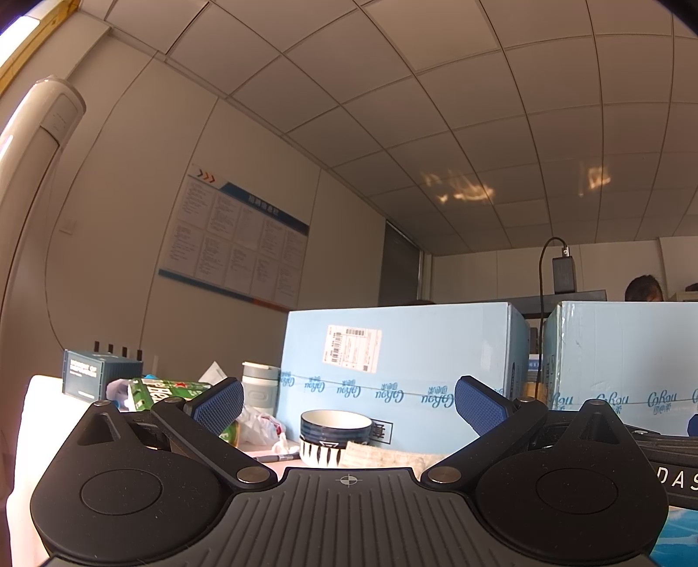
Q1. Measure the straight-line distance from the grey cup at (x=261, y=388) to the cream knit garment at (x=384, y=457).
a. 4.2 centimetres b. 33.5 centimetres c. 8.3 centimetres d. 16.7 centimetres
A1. b

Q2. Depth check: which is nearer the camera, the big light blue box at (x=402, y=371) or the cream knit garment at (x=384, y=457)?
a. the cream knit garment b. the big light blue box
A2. a

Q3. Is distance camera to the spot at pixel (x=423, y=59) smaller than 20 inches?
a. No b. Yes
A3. a

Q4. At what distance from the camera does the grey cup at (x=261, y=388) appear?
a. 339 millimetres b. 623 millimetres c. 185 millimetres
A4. b

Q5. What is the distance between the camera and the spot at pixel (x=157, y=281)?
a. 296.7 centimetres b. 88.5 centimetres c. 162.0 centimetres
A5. c

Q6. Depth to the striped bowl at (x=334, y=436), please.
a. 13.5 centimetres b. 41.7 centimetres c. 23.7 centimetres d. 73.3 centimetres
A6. b

